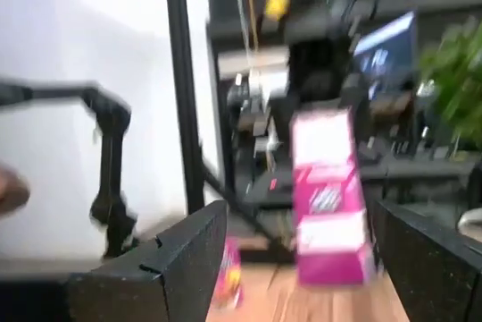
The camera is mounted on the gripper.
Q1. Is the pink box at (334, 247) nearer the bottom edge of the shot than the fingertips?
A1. Yes.

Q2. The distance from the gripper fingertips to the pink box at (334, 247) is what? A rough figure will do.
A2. Something like 0.08 meters.

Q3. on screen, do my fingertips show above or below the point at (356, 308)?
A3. The fingertips appear above the point at (356, 308) in the picture.

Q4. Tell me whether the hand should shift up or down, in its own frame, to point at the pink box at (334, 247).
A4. Shift down.

